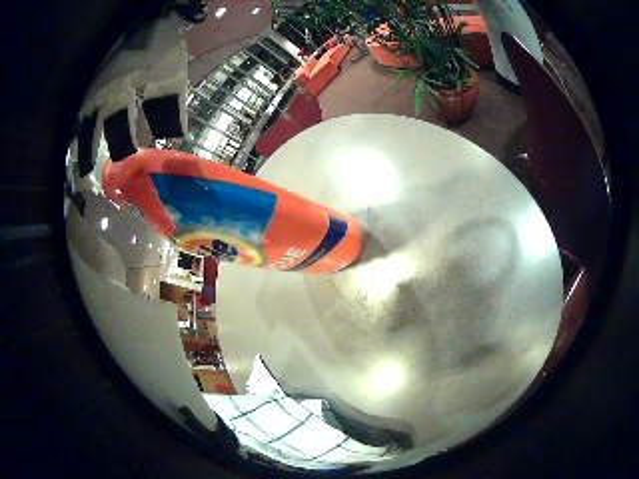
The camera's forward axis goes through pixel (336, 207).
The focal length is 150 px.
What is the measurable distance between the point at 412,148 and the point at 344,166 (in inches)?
3.70

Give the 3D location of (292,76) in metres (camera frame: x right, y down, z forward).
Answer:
(-1.259, -3.378, 3.393)

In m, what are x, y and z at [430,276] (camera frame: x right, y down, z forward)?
(0.071, 0.060, 0.096)

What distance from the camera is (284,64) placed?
9.957 feet

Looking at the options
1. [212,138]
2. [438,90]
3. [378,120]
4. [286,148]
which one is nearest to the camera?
[378,120]

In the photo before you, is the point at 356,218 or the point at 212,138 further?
the point at 212,138

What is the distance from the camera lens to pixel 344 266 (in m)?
0.142

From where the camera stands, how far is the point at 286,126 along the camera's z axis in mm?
659

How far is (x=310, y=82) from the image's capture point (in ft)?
9.107

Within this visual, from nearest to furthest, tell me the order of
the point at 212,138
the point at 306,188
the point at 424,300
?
the point at 424,300
the point at 306,188
the point at 212,138

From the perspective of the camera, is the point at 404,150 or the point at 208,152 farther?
the point at 208,152

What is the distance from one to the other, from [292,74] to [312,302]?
4.904 metres

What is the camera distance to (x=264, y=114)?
138.73 inches

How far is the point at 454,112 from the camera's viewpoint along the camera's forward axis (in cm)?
70.7

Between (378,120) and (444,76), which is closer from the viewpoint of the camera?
(378,120)

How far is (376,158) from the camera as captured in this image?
176mm

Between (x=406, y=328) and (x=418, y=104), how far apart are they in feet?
2.989

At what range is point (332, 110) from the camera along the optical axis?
2173 millimetres

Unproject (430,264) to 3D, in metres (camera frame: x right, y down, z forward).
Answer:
(0.072, 0.052, 0.100)

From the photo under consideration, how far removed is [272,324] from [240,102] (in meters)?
5.051

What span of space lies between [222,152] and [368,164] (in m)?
4.644

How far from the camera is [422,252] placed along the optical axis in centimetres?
10.8

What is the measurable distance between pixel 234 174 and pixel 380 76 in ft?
8.088
